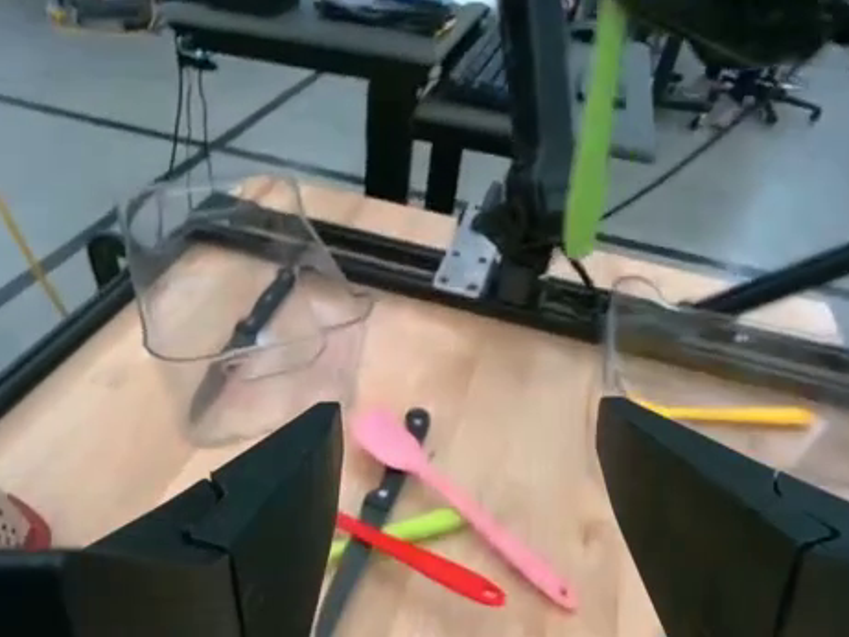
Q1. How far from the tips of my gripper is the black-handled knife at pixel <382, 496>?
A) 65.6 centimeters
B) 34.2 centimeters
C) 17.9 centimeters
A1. B

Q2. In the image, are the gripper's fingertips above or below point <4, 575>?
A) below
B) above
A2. B

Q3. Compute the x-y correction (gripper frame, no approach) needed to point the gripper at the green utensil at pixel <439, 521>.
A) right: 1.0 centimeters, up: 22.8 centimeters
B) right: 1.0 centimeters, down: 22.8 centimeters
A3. B

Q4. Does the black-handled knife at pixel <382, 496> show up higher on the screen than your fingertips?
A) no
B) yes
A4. A

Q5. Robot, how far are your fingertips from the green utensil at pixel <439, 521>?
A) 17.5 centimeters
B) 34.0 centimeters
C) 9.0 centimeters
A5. B

